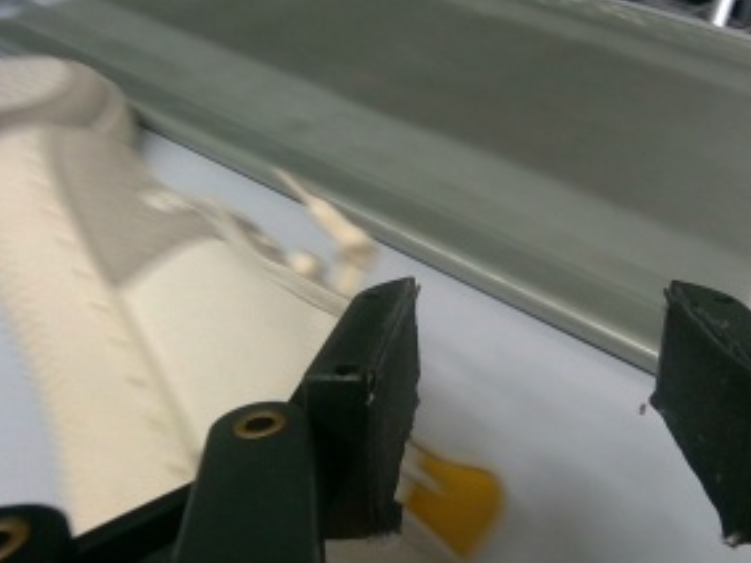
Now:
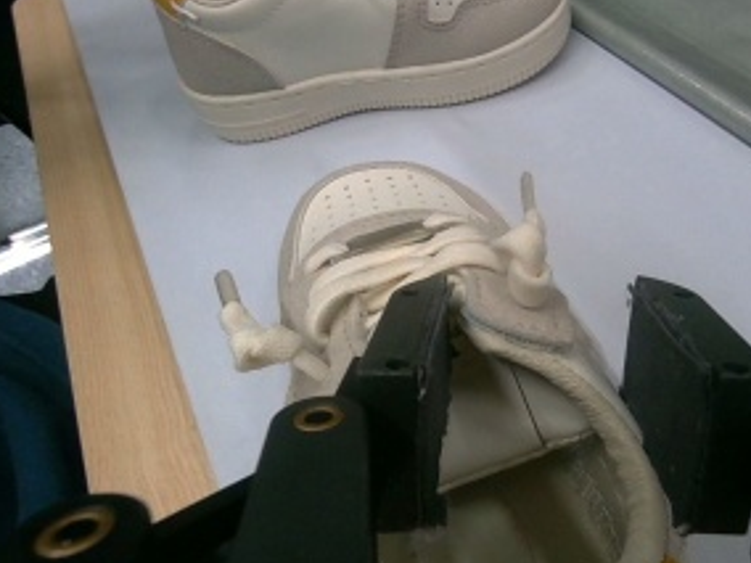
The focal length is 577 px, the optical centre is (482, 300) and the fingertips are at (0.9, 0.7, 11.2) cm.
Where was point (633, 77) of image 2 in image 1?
[208, 166]
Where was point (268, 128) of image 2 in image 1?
out of view
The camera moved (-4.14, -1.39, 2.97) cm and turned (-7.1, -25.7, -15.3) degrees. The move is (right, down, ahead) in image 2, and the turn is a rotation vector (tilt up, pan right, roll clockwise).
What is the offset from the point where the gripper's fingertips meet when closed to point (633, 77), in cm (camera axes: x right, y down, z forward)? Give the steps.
In image 1: (208, 166)
Lens distortion: small
Corrected for the turn = (208, 166) rotated by (7.1, 25.7, 15.3) degrees = (529, 71)
Disparity in x = 529 − 633 = -104 px
Pixels from centre = 529 − 482 = 47 px
Depth = (focal length × move right − pixels from centre × move ahead) / disparity = (577 × (-4.14) − 47 × 2.97) / (-104) = (-2388.78 − 139.59) / (-104) = -2528.37 / (-104) = 24.3 cm
Right of the camera = (x − centre x) × depth / focal length = (633 − 482) × 24.3 / 577 = 6.4 cm
Down from the camera = (y − centre y) × depth / focal length = (77 − 300) × 24.3 / 577 = -9.4 cm
From the fingertips = (right, down, depth) − fingertips = (6.4, -9.4, 24.3) − (0.9, 0.7, 11.2) = (5.5, -10.1, 13.1) cm
Between the fingers? no
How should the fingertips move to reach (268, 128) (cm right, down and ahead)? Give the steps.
In image 1: out of view, so can't triangulate
Depth by eye ≈ 23.1 cm
Right of the camera = (x − centre x) × depth / focal length = (268 − 482) × 23.1 / 577 = -8.6 cm
Down from the camera = (y − centre y) × depth / focal length = (128 − 300) × 23.1 / 577 = -6.9 cm
From the fingertips = (right, down, depth) − fingertips = (-8.6, -6.9, 23.1) − (0.9, 0.7, 11.2) = (-9.5, -7.6, 11.9) cm
Between the fingers? no
